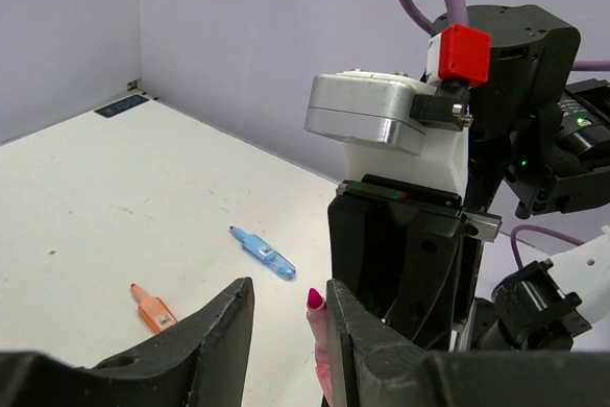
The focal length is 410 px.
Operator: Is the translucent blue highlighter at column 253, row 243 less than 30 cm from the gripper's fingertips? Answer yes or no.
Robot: No.
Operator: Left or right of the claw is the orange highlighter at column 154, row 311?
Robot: Confirmed: left.
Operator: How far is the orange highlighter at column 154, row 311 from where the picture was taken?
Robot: Somewhere near 44.5 cm.
